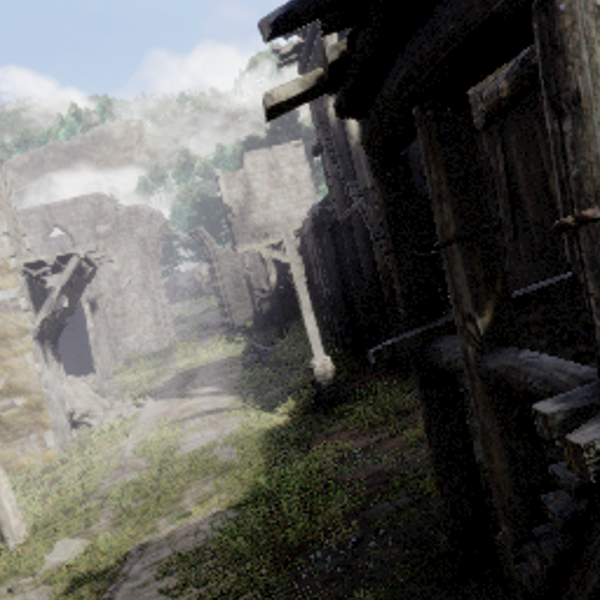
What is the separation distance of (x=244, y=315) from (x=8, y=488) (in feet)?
114

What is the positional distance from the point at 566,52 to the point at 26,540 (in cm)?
1587

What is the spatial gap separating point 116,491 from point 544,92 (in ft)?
54.1

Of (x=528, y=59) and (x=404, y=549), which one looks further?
(x=404, y=549)

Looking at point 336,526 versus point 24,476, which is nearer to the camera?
point 336,526

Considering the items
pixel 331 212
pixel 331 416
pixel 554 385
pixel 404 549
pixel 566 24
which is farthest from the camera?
pixel 331 212

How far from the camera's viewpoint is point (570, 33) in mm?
2956

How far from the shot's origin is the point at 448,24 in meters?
4.11

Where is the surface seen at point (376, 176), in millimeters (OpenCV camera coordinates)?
(802, -1266, 7539)

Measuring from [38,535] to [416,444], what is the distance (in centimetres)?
774

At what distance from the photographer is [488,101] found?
9.65 meters

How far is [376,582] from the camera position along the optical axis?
7738 millimetres

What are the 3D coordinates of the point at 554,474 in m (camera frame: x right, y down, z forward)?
(1.32, 0.88, 3.85)

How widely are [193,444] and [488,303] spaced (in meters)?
16.6

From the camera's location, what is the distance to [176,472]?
17660 mm

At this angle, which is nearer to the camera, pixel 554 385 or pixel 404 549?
pixel 554 385

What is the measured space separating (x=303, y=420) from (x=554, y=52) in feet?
55.4

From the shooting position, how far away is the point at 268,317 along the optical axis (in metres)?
49.2

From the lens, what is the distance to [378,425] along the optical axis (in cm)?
1625

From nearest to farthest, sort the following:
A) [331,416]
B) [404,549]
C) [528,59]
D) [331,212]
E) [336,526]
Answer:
[528,59] → [404,549] → [336,526] → [331,416] → [331,212]

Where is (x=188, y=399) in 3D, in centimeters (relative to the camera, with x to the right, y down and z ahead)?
(-360, 329, 2917)

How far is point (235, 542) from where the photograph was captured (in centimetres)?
1122

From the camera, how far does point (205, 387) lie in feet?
102
